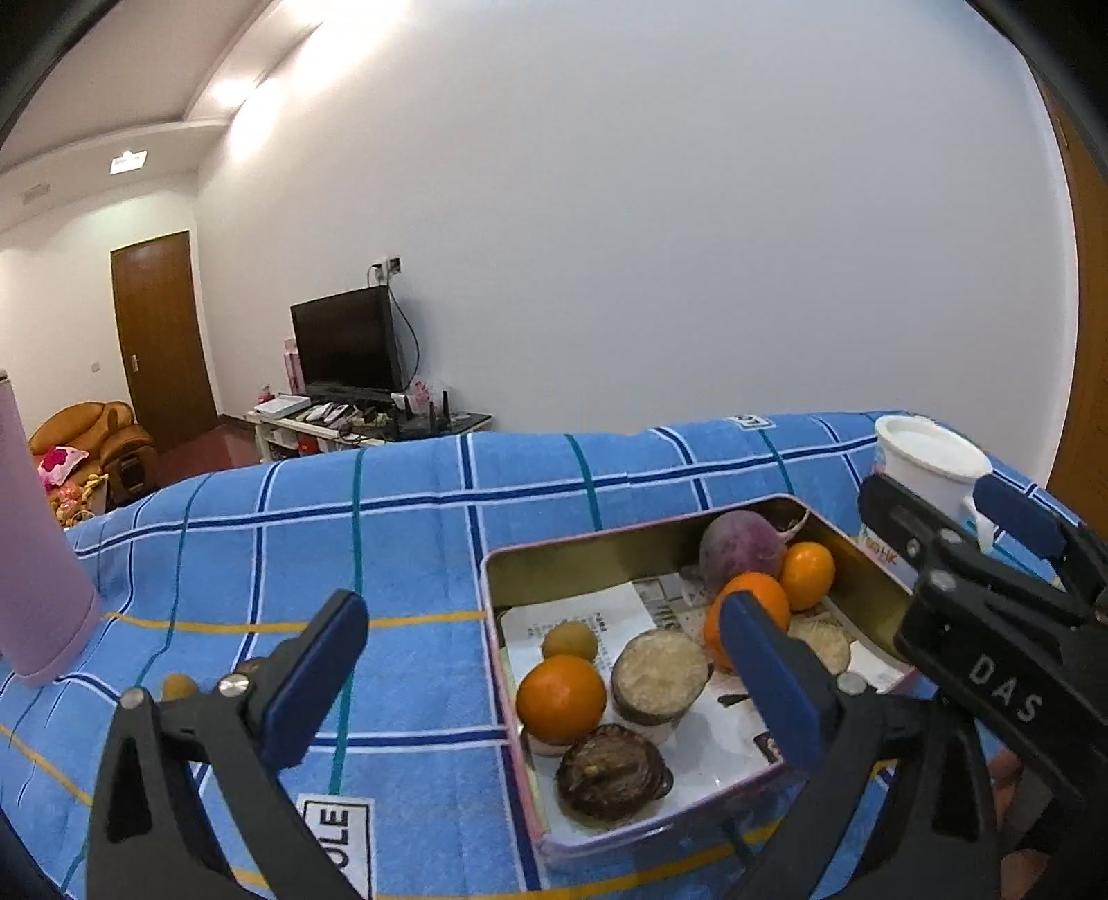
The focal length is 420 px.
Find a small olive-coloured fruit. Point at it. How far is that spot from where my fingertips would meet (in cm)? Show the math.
Where the fingertips would meet: pixel (542, 584), depth ≈ 13.1 cm
Small olive-coloured fruit: pixel (571, 639), depth ≈ 18.3 cm
Forward = object depth − fingertip depth = 18.3 − 13.1 = 5.2 cm
Right of the fingertips ≈ 1.3 cm
Down from the fingertips ≈ 4.1 cm
Straight-line distance = √(forward² + right² + down²) = √(5.2² + 1.3² + 4.1²) = 6.7 cm
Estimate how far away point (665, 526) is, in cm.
22.7
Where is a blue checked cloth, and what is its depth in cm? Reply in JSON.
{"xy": [206, 573], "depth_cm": 22.3}
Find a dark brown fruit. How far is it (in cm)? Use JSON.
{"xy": [613, 770], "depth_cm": 12.1}
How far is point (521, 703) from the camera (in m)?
0.152
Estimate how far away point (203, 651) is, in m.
0.186
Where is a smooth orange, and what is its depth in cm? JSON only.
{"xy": [809, 563], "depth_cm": 19.7}
